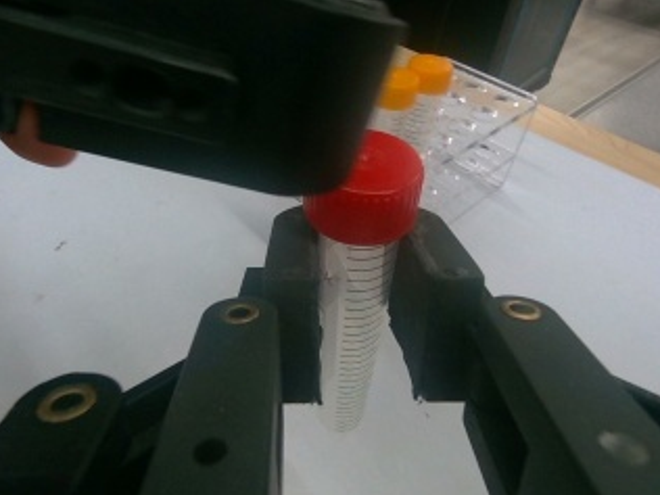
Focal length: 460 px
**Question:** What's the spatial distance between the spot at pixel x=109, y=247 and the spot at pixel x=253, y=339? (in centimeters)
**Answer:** They're about 24.6 cm apart.

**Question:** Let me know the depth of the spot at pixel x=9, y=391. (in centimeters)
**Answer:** It's roughly 20.8 cm from the lens.

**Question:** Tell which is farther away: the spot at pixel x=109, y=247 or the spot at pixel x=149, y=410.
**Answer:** The spot at pixel x=109, y=247 sits farther back.

